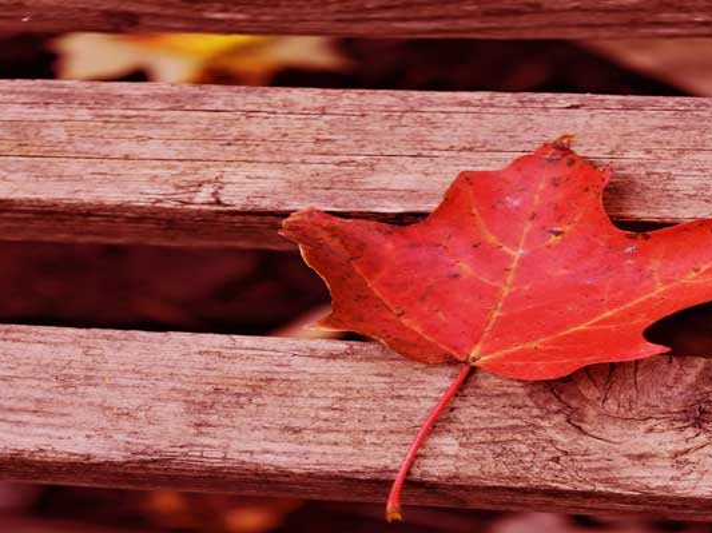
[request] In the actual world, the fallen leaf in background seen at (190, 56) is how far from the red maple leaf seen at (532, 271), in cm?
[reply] 22.0
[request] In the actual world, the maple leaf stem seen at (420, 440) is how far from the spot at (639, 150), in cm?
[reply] 8.0
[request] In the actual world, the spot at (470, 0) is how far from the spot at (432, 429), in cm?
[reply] 10.9
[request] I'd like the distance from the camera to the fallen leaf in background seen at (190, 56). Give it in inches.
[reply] 18.9
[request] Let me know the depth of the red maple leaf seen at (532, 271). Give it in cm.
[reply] 29.5
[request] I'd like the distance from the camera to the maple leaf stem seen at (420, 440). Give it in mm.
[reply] 285
